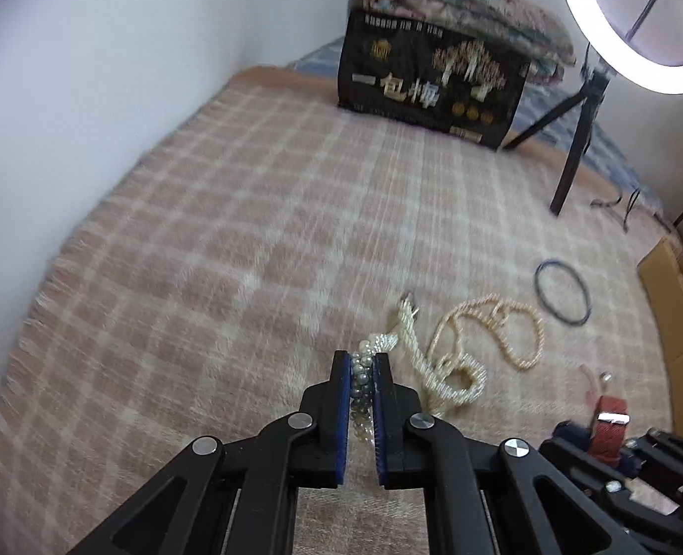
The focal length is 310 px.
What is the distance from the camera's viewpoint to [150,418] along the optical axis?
14.4cm

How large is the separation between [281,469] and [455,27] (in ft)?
1.395

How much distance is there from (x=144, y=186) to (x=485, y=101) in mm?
405

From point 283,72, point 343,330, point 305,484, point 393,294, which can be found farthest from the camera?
point 283,72

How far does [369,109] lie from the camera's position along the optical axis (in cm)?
36.0

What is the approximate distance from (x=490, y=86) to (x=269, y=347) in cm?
38.6

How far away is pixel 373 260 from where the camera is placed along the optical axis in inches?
8.90

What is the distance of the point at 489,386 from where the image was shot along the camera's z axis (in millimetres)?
178

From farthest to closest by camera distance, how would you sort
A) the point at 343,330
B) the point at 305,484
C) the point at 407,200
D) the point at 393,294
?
the point at 407,200 → the point at 393,294 → the point at 343,330 → the point at 305,484

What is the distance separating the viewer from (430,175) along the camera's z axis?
30.0 centimetres

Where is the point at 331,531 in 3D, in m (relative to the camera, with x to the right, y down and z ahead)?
(-0.008, 0.137, 0.124)

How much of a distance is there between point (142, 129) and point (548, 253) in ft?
1.496

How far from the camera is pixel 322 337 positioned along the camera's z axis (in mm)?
187

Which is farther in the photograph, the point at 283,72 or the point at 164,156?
the point at 283,72

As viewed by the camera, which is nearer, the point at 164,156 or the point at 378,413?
the point at 378,413

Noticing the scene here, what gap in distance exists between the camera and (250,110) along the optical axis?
0.346 metres

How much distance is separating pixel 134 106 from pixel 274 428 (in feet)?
1.120

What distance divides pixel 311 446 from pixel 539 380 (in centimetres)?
18.9

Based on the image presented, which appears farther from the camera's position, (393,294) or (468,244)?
(468,244)

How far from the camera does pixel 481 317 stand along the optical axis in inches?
8.17

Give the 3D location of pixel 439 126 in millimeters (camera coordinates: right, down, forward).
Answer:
(125, -199, 353)

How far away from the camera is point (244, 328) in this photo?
184mm

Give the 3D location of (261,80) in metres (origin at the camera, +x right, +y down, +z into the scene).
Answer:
(-0.128, -0.303, 0.393)
